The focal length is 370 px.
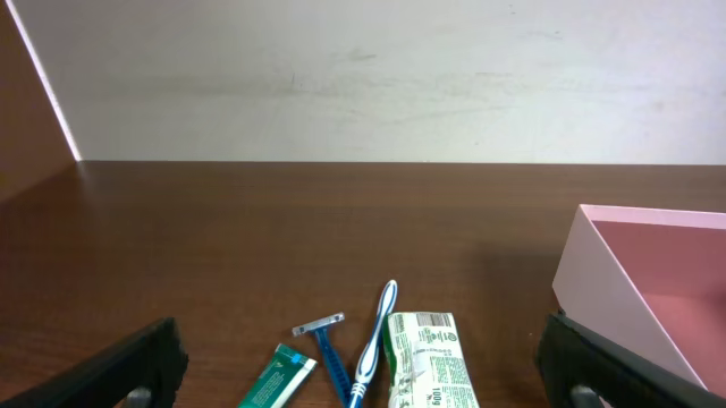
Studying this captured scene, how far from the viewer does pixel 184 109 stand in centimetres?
60.7

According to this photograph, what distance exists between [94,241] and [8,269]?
7.8 cm

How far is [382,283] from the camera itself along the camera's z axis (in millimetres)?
367

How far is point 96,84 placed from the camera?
1.952 ft

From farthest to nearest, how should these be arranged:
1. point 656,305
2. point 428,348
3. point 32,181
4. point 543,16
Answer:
point 32,181 > point 543,16 > point 656,305 > point 428,348

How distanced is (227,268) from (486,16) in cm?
47.5

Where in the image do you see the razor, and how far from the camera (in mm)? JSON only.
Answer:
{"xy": [329, 347], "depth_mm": 293}

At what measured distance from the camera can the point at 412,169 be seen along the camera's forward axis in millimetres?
606

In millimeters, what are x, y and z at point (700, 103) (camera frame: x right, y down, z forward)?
(514, -155, 558)

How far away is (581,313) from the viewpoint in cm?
29.2

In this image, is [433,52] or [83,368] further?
[433,52]

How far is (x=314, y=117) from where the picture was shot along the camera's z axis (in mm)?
603

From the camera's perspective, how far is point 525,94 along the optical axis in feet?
1.855

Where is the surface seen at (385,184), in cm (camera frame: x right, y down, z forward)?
(3.1, -3.1, 56.0)

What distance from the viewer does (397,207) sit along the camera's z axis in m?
0.498

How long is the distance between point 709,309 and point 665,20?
1.329 ft

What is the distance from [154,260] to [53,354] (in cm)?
12.4

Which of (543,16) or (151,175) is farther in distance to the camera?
(151,175)
